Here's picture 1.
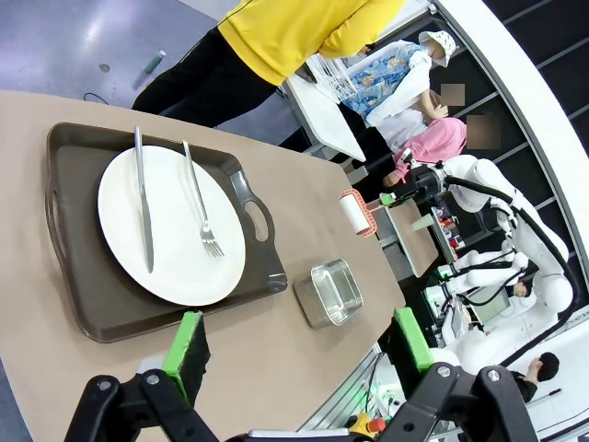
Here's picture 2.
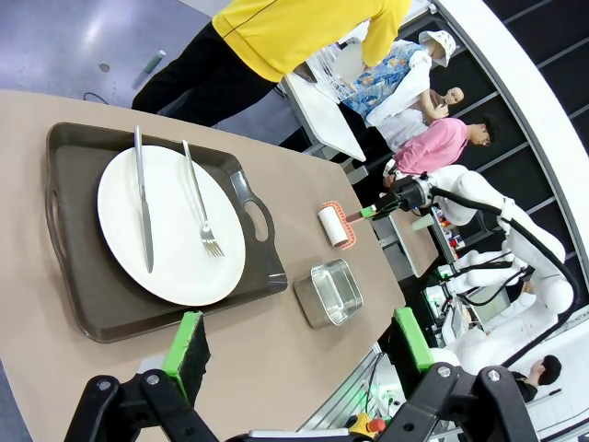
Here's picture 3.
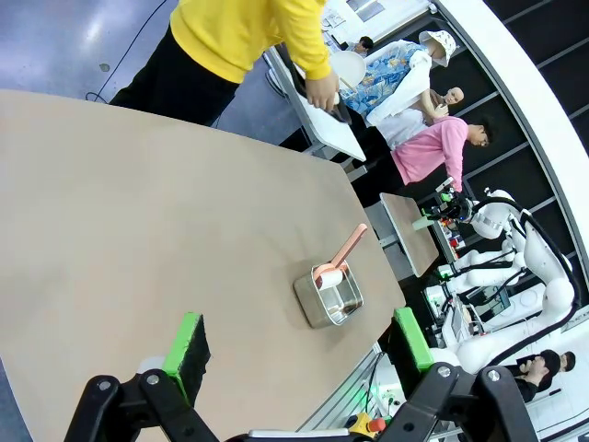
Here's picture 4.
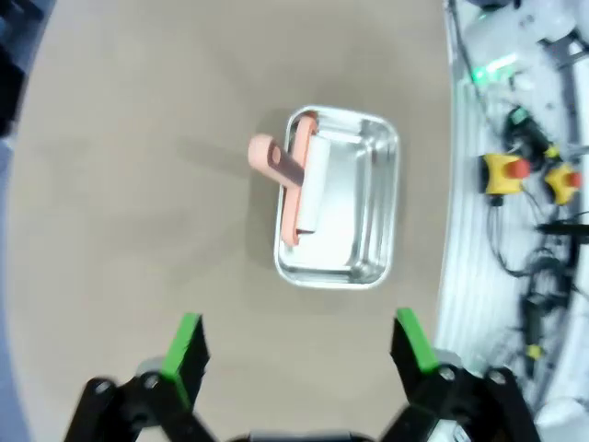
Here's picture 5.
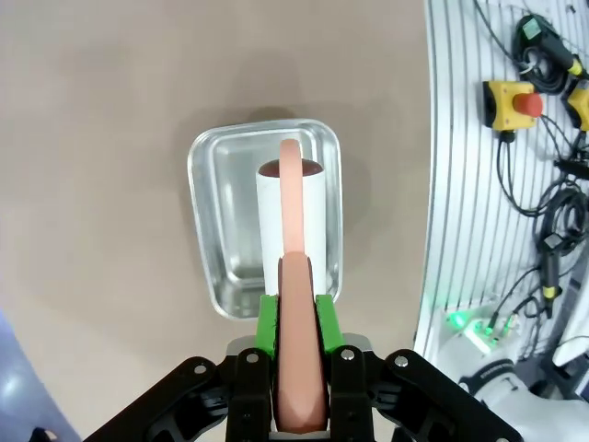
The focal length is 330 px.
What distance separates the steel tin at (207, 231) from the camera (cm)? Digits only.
29.6
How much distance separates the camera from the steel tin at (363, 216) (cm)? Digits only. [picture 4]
39.7
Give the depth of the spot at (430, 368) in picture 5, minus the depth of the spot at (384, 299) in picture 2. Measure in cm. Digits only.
-91.2
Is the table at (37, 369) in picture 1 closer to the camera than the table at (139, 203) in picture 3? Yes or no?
Yes.
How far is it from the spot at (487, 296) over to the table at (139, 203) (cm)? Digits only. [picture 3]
305.8
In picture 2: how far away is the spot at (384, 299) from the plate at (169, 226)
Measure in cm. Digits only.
75.3
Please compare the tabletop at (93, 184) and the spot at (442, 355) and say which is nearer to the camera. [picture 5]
tabletop at (93, 184)
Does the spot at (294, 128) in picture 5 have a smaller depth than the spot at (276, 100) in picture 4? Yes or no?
Yes.
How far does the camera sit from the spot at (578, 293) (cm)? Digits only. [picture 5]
60.8
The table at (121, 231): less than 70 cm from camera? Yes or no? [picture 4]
Yes.
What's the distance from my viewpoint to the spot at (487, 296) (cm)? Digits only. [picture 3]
266.3
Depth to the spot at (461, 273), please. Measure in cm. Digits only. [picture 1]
203.2
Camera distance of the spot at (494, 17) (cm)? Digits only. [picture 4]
49.8
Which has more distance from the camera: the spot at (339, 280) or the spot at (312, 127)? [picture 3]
spot at (312, 127)
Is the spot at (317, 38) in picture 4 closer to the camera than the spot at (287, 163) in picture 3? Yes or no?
Yes.
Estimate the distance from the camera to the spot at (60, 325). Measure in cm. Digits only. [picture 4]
33.3
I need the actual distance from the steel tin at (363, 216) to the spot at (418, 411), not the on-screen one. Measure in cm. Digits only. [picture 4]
32.9
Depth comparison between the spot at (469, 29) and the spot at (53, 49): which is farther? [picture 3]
spot at (469, 29)
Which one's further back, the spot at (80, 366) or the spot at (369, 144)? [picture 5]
spot at (80, 366)
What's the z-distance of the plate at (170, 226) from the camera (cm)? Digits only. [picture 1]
46.1
